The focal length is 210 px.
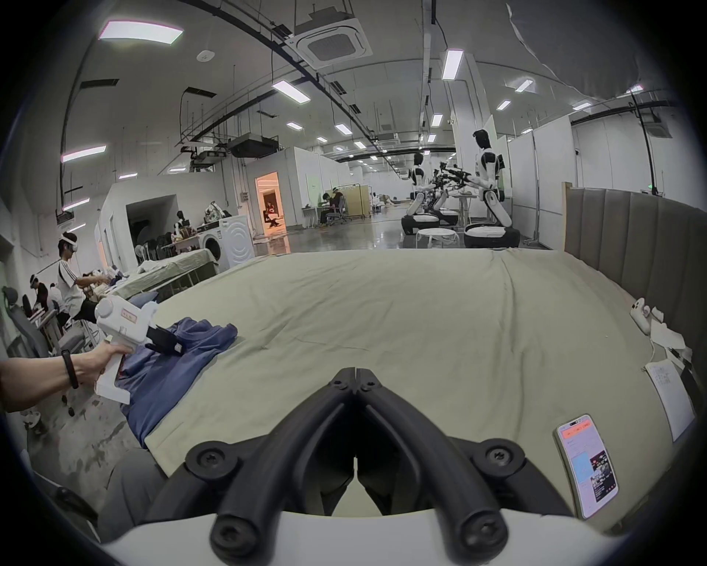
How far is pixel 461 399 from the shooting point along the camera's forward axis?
234mm

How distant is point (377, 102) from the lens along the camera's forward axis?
6090 millimetres

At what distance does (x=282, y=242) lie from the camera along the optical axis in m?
5.698

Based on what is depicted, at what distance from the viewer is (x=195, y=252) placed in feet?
5.436

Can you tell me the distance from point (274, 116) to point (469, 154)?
286.37 inches

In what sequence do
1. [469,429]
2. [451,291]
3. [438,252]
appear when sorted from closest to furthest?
[469,429], [451,291], [438,252]

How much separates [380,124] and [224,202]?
688.9 cm

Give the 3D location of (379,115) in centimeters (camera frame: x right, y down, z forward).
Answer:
(105.3, -665.7, 653.7)

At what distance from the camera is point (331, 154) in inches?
294.37

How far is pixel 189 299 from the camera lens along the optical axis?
0.749 m

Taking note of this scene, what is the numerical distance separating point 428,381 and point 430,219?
12.539 ft

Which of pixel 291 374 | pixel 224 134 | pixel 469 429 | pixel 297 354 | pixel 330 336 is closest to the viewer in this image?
pixel 469 429

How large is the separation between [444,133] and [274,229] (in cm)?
779.1

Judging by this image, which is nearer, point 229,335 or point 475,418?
point 475,418

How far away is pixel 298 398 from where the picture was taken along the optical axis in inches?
10.95

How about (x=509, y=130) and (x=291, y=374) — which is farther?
(x=509, y=130)

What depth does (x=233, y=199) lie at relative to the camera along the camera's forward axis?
672.6 cm

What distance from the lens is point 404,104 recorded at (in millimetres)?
5979

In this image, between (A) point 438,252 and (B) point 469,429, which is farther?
(A) point 438,252

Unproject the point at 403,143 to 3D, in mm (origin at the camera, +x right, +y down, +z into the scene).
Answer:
(2018, -5565, 7042)

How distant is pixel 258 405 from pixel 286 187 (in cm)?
798.5

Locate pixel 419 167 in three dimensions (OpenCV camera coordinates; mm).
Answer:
(1211, -2112, 3337)

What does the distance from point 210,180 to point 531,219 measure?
944.2cm
